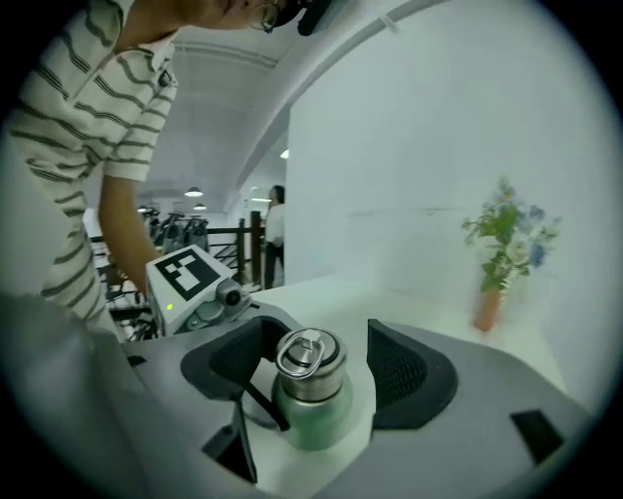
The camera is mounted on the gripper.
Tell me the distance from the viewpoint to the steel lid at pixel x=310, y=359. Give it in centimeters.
7.9 cm
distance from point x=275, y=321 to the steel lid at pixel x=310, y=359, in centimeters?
8.8 cm
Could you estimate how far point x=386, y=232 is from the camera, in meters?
0.485 m
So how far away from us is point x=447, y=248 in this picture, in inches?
13.0 in
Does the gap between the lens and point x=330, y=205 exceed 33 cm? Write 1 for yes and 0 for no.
1
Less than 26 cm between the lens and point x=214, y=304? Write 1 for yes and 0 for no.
1
